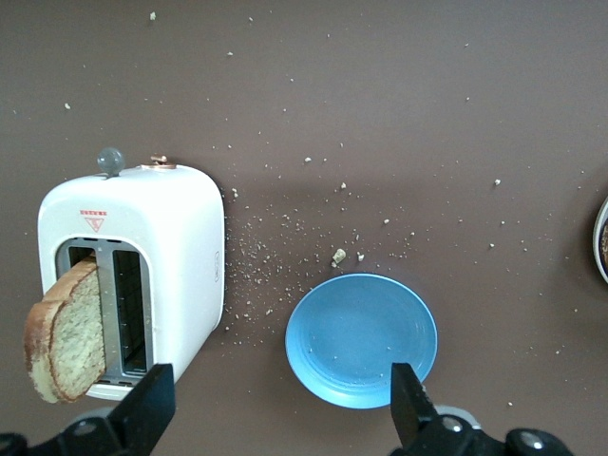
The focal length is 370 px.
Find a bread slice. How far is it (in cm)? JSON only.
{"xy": [64, 328], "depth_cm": 29.1}
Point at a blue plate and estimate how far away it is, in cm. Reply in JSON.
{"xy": [359, 323], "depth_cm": 49.5}
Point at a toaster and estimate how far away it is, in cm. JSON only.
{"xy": [148, 220], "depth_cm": 31.5}
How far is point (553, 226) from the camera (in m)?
0.451
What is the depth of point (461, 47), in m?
0.410
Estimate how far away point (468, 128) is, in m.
0.430
